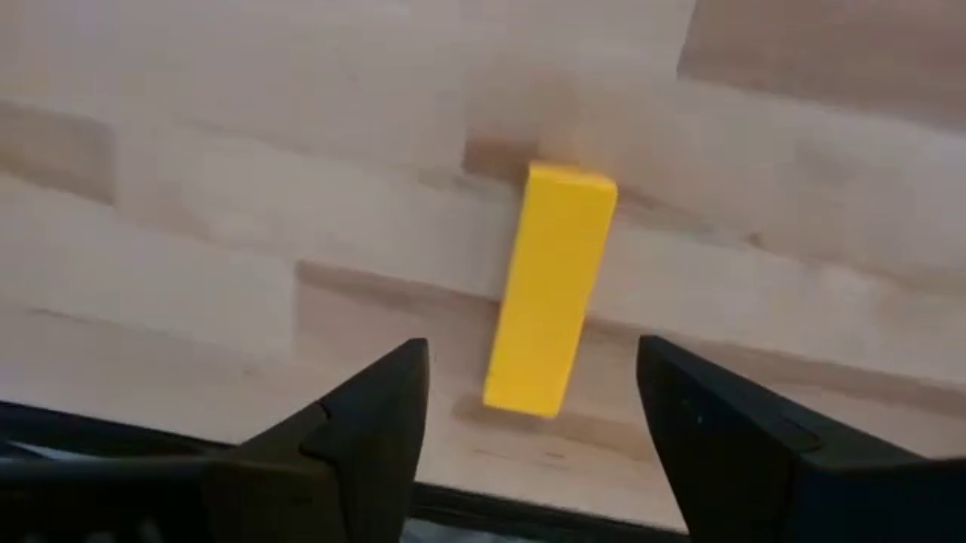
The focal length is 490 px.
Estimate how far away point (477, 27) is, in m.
0.154
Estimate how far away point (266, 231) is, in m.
0.183
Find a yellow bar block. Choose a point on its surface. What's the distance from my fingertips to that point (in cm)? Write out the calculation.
Where the fingertips would meet: pixel (539, 356), depth ≈ 10.9 cm
Yellow bar block: pixel (571, 195), depth ≈ 15.2 cm
Forward = object depth - fingertip depth = 15.2 - 10.9 = 4.3 cm
Right of the fingertips ≈ 1.4 cm
Down from the fingertips ≈ -4.3 cm
Distance = √(forward² + right² + down²) = √(4.3² + 1.4² + (-4.3)²) = 6.2 cm
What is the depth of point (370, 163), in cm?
17.1
